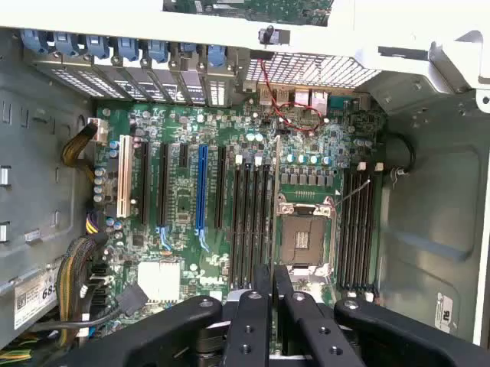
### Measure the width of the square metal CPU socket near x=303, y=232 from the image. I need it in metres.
0.048 m

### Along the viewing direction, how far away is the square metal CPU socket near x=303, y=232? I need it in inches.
13.5 in

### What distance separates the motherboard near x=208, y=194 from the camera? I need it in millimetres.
332 mm

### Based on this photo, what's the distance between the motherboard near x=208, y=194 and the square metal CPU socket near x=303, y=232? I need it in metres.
0.116 m

